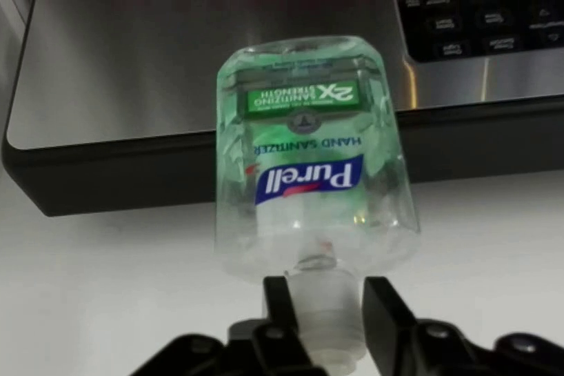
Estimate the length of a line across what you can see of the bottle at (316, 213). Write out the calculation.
True span ≈ 7.0 cm
Edge pixels: (216, 213), (416, 213)
Apparent span = 416 - 216 = 200 px
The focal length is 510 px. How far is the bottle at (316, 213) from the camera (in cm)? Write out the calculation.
Distance from the camera = focal length × true span / apparent span = 510 × 7.0 / 200 = 17.9 cm
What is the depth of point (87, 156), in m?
0.301
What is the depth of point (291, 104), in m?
0.188
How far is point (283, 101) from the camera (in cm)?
19.0
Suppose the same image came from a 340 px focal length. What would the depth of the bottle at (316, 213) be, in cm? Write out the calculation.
Distance from the camera = focal length × true span / apparent span = 340 × 7.0 / 200 = 11.9 cm
